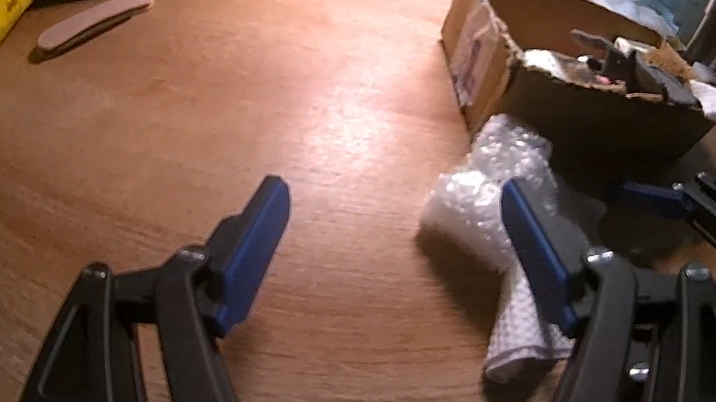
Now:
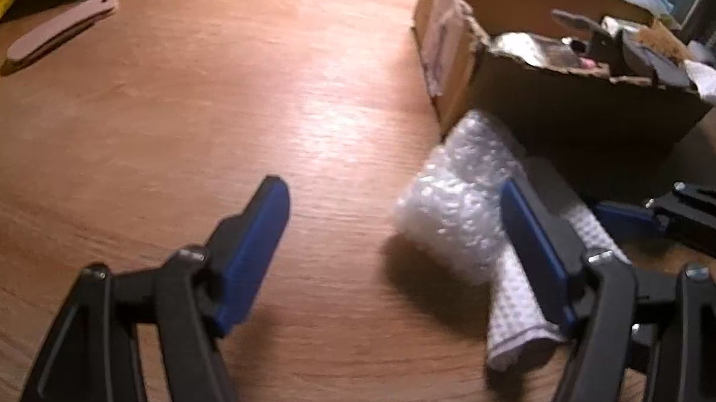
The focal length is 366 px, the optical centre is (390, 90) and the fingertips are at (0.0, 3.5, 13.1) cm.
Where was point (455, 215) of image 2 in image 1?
[484, 213]
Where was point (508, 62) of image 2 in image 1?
[540, 76]
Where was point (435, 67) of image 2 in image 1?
[466, 79]
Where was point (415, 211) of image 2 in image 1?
[449, 211]
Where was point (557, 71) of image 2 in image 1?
[581, 86]
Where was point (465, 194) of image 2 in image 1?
[492, 194]
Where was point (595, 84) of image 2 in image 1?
[612, 99]
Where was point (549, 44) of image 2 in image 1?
[567, 62]
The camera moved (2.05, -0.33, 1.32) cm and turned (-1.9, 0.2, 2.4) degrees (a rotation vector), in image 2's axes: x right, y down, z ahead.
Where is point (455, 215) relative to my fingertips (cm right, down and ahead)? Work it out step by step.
Match in image 1: (484, 213)
Lens distortion: too large to triangulate
Estimated depth ≈ 13.7 cm
Right of the camera ≈ 2.6 cm
Down from the camera ≈ 4.9 cm
From the fingertips = (right, down, depth) − fingertips = (2.6, 4.9, 13.7) − (0.0, 3.5, 13.1) = (2.6, 1.4, 0.6) cm
Between the fingers? maybe
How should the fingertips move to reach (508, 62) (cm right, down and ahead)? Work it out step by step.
Match in image 1: (540, 76)
Lens distortion: too large to triangulate
Estimated depth ≈ 16.0 cm
Right of the camera ≈ 5.4 cm
Down from the camera ≈ -1.3 cm
From the fingertips = (right, down, depth) − fingertips = (5.4, -1.3, 16.0) − (0.0, 3.5, 13.1) = (5.4, -4.8, 2.9) cm
Between the fingers? no
